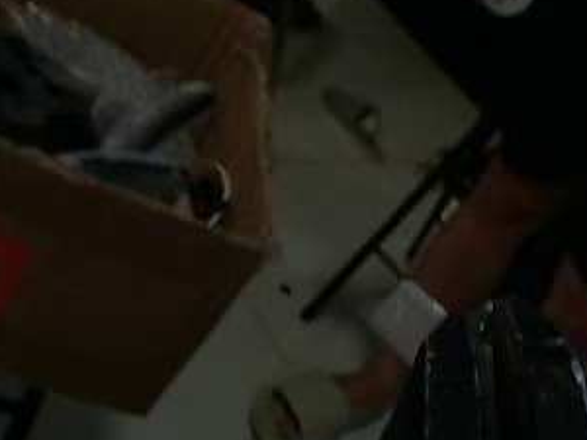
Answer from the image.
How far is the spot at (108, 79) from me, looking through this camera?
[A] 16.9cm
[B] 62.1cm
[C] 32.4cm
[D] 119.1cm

[B] 62.1cm

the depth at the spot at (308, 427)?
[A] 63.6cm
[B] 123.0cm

[B] 123.0cm

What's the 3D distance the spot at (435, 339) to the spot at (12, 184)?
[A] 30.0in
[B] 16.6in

[B] 16.6in

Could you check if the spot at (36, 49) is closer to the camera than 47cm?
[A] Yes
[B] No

[B] No

